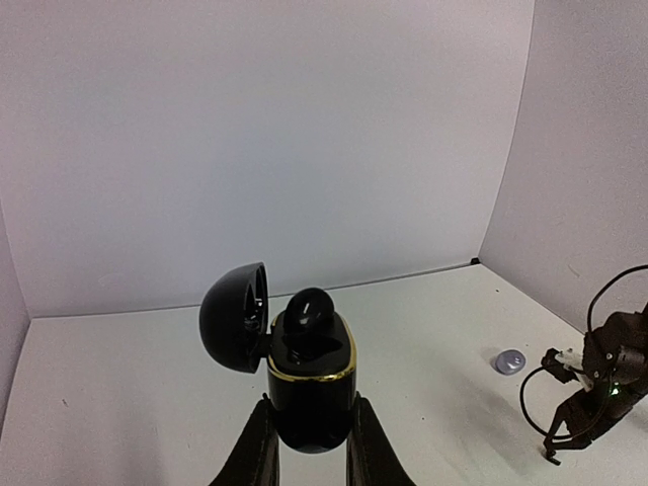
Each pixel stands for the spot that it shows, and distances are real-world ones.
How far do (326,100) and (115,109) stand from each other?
343 millimetres

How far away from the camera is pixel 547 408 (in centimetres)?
43.4

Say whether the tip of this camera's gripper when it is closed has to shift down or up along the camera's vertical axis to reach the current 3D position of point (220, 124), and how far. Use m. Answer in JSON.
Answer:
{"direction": "up", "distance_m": 0.228}

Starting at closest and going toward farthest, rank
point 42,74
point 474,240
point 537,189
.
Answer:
1. point 42,74
2. point 537,189
3. point 474,240

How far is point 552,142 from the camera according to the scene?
0.732 m

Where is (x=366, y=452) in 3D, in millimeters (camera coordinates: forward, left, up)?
(67, -12, -49)

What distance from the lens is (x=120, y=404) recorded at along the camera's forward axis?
1.197 feet

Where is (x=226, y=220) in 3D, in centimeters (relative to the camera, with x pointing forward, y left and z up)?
(57.8, 15.2, 2.9)

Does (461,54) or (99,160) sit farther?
(461,54)

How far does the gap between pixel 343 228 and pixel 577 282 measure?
2.070 feet

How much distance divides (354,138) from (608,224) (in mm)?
650

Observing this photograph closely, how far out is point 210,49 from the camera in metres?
0.440

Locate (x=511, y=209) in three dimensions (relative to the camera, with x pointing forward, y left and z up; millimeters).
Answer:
(876, -565, 80)

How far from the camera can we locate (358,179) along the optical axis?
0.664m

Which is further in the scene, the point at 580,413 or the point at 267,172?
the point at 267,172

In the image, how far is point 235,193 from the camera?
564mm

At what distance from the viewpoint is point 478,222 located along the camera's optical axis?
36.10 inches

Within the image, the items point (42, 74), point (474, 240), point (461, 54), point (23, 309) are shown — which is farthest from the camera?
point (474, 240)

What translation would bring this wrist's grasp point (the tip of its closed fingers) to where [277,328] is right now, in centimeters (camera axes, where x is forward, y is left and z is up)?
(0.1, 1.0, 2.7)

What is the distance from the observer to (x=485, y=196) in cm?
88.5

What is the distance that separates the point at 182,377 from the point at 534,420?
0.540m

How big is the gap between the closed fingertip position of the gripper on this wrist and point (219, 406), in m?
0.376

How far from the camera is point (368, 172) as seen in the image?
666 millimetres

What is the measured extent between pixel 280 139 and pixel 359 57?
20.6 centimetres

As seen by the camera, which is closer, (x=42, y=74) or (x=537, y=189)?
(x=42, y=74)

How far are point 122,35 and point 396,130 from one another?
0.520 metres

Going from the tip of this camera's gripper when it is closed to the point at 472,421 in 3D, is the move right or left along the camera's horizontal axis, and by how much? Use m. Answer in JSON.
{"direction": "right", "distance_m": 0.230}
